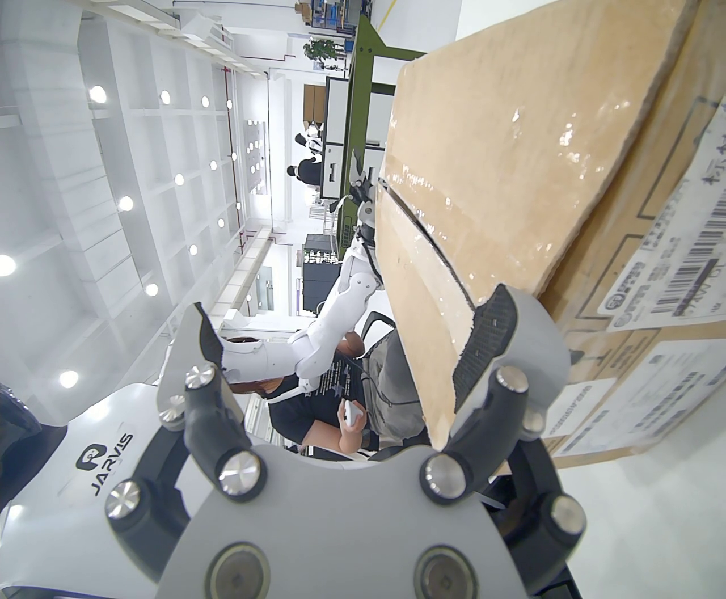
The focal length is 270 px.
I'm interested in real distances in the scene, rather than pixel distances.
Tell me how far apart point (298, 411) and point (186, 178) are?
612.5cm

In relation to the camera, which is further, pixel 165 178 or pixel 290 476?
pixel 165 178

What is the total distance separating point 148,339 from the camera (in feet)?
15.138

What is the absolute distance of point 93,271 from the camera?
3.880 m

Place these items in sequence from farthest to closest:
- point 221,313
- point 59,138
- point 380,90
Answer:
point 221,313, point 59,138, point 380,90

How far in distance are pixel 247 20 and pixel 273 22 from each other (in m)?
0.552

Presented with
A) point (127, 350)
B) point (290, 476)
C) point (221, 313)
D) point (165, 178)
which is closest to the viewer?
point (290, 476)

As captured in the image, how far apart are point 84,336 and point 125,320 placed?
716mm

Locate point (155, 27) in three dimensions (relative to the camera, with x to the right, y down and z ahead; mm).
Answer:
(-3397, -4555, 4271)

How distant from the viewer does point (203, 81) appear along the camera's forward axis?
569.1 centimetres

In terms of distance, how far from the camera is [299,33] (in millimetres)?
5259

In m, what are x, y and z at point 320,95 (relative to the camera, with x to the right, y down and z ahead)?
(-0.183, -1.181, 1.619)

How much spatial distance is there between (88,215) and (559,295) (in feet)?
18.162

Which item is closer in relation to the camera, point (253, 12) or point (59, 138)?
point (59, 138)

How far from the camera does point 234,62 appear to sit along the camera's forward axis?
586.3 centimetres

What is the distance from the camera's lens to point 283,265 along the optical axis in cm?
663.1

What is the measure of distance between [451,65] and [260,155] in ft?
24.807

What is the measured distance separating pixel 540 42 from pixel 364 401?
0.937 metres

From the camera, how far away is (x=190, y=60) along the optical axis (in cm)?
524.9

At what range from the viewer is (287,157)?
6.398 metres

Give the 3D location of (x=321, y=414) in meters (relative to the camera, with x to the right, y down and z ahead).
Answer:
(-0.100, 0.439, 0.923)

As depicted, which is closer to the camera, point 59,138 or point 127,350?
point 59,138

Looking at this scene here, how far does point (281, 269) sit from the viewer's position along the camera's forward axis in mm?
6632
